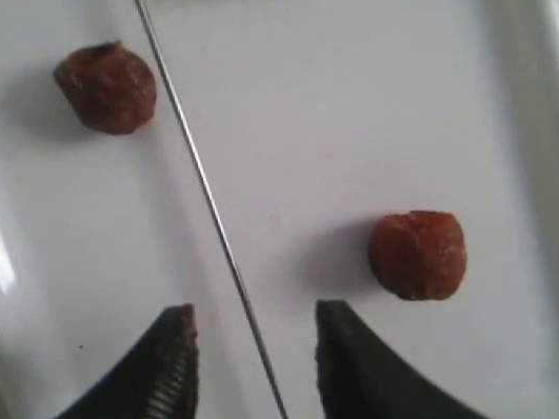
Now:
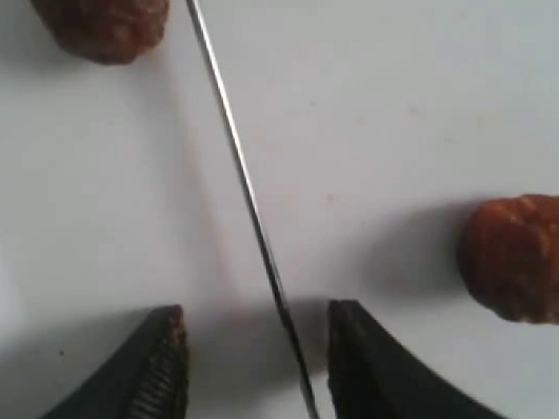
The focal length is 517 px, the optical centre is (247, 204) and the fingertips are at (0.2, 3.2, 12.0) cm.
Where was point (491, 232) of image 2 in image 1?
[386, 237]
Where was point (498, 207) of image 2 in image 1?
[392, 221]
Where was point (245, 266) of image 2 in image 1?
[215, 270]
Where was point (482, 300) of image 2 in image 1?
[386, 286]
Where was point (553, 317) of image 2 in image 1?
[431, 294]
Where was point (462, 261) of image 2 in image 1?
[371, 260]
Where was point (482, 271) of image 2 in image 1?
[382, 264]
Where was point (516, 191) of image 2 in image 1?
[404, 208]
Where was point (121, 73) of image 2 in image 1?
[126, 140]
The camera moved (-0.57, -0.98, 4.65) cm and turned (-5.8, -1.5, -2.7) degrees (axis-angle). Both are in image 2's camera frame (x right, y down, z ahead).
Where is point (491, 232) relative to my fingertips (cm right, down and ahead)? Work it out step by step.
Same point in image 1: (386, 237)
Lens distortion: small
With the camera's turn undone = (386, 237) rotated by (5.8, 1.5, 2.7) degrees = (400, 192)
Parallax in x = 400 − 491 = -91 px
Pixels from centre = 400 − 247 = 153 px
Depth = (focal length × move right − pixels from centre × move ahead) / parallax = (517 × (-0.57) − 153 × 4.65) / (-91) = (-294.69 − 711.45) / (-91) = -1006.14 / (-91) = 11.1 cm
Right of the camera = (x − centre x) × depth / focal length = (491 − 247) × 11.1 / 517 = 5.2 cm
Down from the camera = (y − centre y) × depth / focal length = (232 − 204) × 11.1 / 517 = 0.6 cm
Offset = (right, down, depth) − fingertips = (5.2, 0.6, 11.1) − (0.2, 3.2, 12.0) = (5.0, -2.6, -0.9) cm
Between the fingers? no
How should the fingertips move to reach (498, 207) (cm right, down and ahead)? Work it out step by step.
Same point in image 1: (392, 221)
Lens distortion: small
With the camera's turn undone = (392, 221) rotated by (5.8, 1.5, 2.7) degrees = (407, 176)
Parallax in x = 407 − 498 = -91 px
Pixels from centre = 407 − 247 = 160 px
Depth = (focal length × move right − pixels from centre × move ahead) / parallax = (517 × (-0.57) − 160 × 4.65) / (-91) = (-294.69 − 744) / (-91) = -1038.69 / (-91) = 11.4 cm
Right of the camera = (x − centre x) × depth / focal length = (498 − 247) × 11.4 / 517 = 5.5 cm
Down from the camera = (y − centre y) × depth / focal length = (207 − 204) × 11.4 / 517 = 0.1 cm
Offset = (right, down, depth) − fingertips = (5.5, 0.1, 11.4) − (0.2, 3.2, 12.0) = (5.3, -3.1, -0.6) cm
Between the fingers? no
